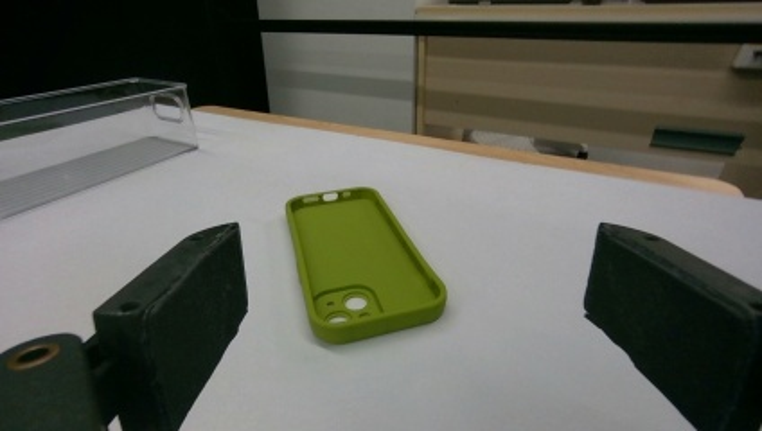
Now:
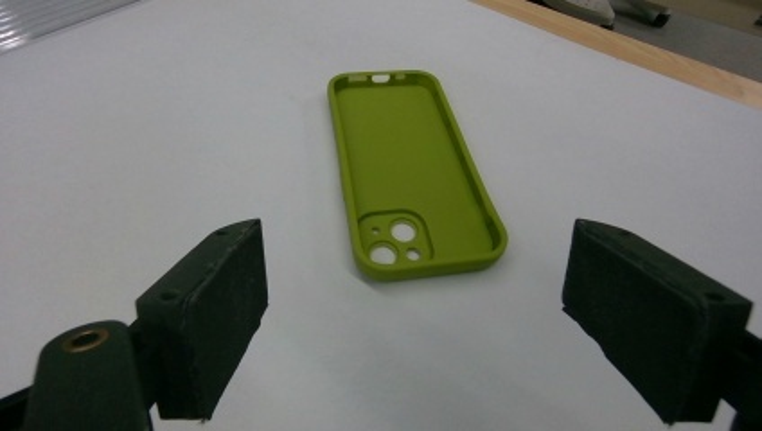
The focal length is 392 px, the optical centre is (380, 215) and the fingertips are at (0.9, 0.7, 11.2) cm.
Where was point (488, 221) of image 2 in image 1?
[430, 283]
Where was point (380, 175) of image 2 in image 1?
[332, 263]
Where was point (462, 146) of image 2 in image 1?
[403, 234]
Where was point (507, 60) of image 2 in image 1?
[436, 174]
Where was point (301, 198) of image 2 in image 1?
[262, 289]
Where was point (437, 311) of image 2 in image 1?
[392, 360]
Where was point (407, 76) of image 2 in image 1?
[352, 192]
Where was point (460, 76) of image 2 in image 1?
[400, 190]
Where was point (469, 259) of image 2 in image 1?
[415, 309]
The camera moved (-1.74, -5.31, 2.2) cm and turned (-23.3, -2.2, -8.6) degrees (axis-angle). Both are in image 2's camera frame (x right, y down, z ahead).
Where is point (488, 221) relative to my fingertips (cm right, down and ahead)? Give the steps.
In image 1: (430, 283)
Lens distortion: small
With the camera's turn undone = (430, 283) rotated by (23.3, 2.2, 8.6) degrees = (447, 130)
Disparity in y = 130 - 221 = -91 px
Pixels from centre = 130 - 215 = -85 px
Depth = (focal length × move down - pixels from centre × move ahead) / disparity = (392 × (-5.31) - (-85) × 2.2) / (-91) = (-2081.52 - (-187)) / (-91) = -1894.52 / (-91) = 20.8 cm
Right of the camera = (x - centre x) × depth / focal length = (488 - 380) × 20.8 / 392 = 5.7 cm
Down from the camera = (y - centre y) × depth / focal length = (221 - 215) × 20.8 / 392 = 0.3 cm
Offset = (right, down, depth) - fingertips = (5.7, 0.3, 20.8) - (0.9, 0.7, 11.2) = (4.8, -0.4, 9.6) cm
Is that point where the fingertips would close? no
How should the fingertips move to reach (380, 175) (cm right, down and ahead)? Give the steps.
In image 1: (332, 263)
Lens distortion: small
With the camera's turn undone = (332, 263) rotated by (23.3, 2.2, 8.6) degrees = (351, 94)
Disparity in y = 94 - 175 = -81 px
Pixels from centre = 94 - 215 = -121 px
Depth = (focal length × move down - pixels from centre × move ahead) / disparity = (392 × (-5.31) - (-121) × 2.2) / (-81) = (-2081.52 - (-266.2)) / (-81) = -1815.32 / (-81) = 22.4 cm
Right of the camera = (x - centre x) × depth / focal length = (380 - 380) × 22.4 / 392 = 0.0 cm
Down from the camera = (y - centre y) × depth / focal length = (175 - 215) × 22.4 / 392 = -2.3 cm
Offset = (right, down, depth) - fingertips = (0.0, -2.3, 22.4) - (0.9, 0.7, 11.2) = (-0.9, -3.0, 11.2) cm
Is that point where the fingertips would close? no
